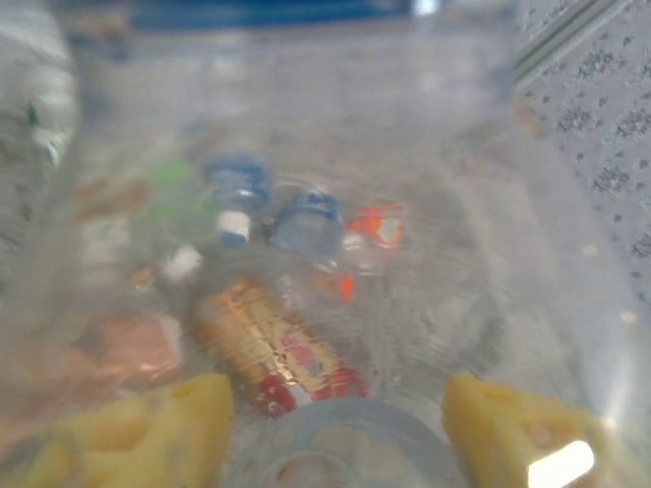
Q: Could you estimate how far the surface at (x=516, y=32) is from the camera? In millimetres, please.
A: about 625 millimetres
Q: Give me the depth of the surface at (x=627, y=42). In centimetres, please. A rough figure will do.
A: about 59 centimetres
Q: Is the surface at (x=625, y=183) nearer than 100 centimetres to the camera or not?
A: yes
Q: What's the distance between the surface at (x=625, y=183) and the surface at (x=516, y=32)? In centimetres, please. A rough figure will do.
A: about 29 centimetres
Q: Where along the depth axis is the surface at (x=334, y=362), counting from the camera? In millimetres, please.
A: about 303 millimetres
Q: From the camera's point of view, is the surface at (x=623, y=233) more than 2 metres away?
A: no
